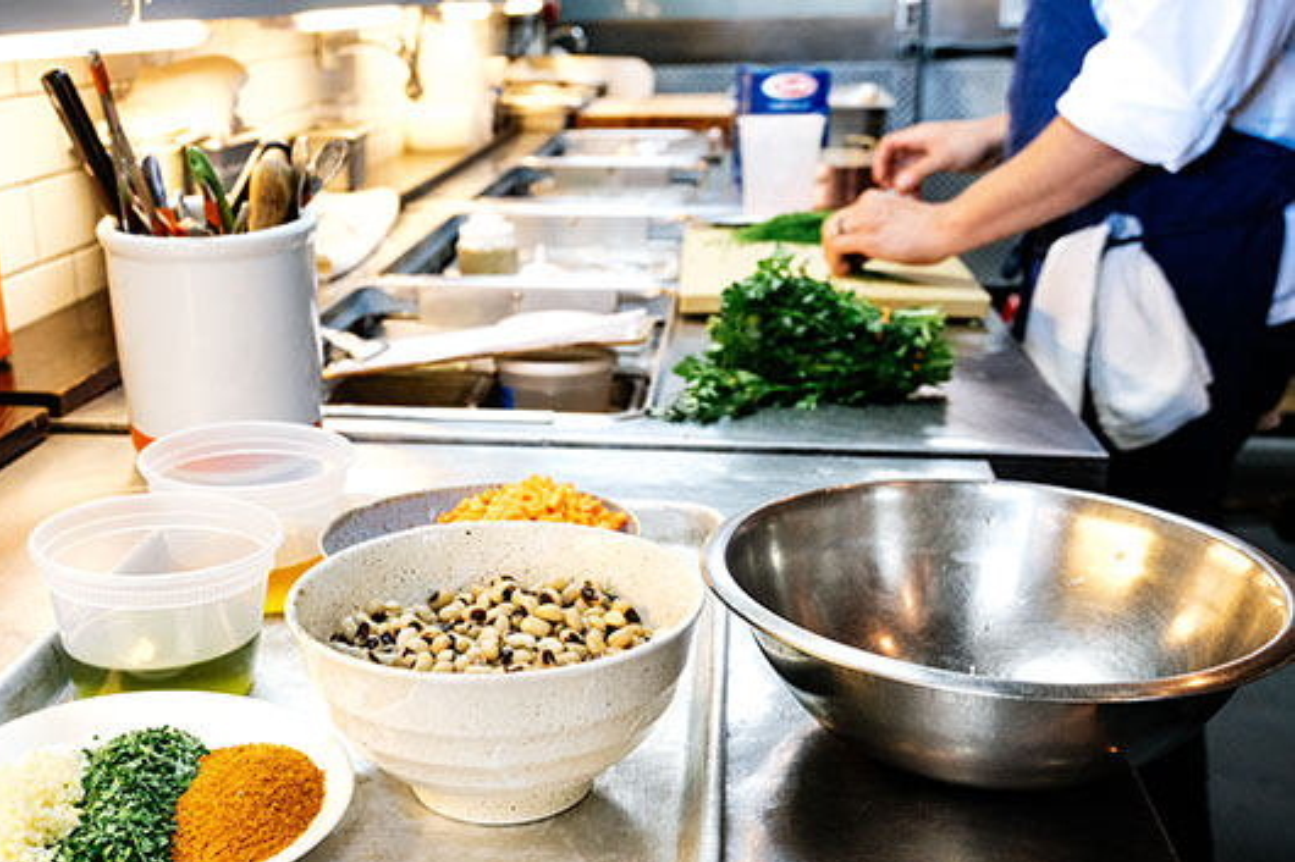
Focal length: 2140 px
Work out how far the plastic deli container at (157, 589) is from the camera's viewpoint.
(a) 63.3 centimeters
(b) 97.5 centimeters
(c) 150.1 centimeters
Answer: b
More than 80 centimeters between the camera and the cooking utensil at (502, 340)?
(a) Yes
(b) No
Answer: a
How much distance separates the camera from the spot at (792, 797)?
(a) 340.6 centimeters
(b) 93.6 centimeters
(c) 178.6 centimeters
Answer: b
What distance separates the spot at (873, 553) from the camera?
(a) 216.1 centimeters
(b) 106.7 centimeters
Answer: b
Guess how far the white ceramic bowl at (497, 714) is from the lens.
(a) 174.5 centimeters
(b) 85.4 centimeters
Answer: b
